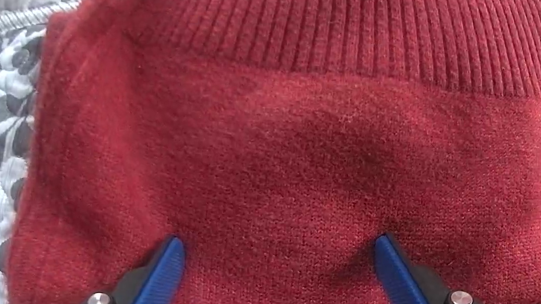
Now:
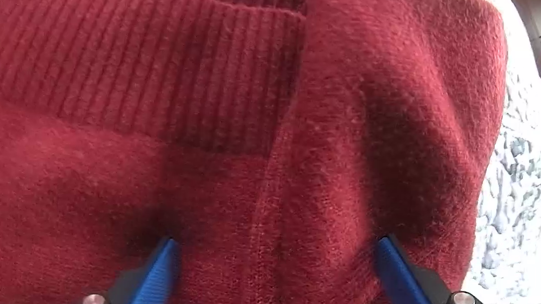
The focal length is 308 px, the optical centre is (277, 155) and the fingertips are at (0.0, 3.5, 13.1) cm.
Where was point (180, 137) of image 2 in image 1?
[420, 77]
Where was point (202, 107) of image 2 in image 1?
[432, 51]
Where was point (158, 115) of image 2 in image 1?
[395, 59]
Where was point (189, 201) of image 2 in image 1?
[437, 136]
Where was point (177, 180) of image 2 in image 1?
[424, 116]
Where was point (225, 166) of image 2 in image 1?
[463, 103]
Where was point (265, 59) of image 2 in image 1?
[470, 12]
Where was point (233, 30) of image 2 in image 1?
out of view
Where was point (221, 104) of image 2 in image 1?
[447, 48]
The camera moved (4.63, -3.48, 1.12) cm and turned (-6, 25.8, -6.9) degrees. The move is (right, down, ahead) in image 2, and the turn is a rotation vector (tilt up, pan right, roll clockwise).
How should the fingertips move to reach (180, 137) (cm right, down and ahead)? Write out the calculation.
In image 1: (420, 77)
Lens distortion: too large to triangulate
Estimated depth ≈ 11.8 cm
Right of the camera = (x − centre x) × depth / focal length = (180 − 277) × 11.8 / 308 = -3.7 cm
Down from the camera = (y − centre y) × depth / focal length = (137 − 155) × 11.8 / 308 = -0.7 cm
From the fingertips = (right, down, depth) − fingertips = (-3.7, -0.7, 11.8) − (0.0, 3.5, 13.1) = (-3.7, -4.2, -1.3) cm
Between the fingers? no
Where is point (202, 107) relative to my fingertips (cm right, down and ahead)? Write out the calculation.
In image 1: (432, 51)
Lens distortion: too large to triangulate
Estimated depth ≈ 12.1 cm
Right of the camera = (x − centre x) × depth / focal length = (202 − 277) × 12.1 / 308 = -2.9 cm
Down from the camera = (y − centre y) × depth / focal length = (107 − 155) × 12.1 / 308 = -1.9 cm
From the fingertips = (right, down, depth) − fingertips = (-2.9, -1.9, 12.1) − (0.0, 3.5, 13.1) = (-2.9, -5.4, -1.0) cm
Between the fingers? no
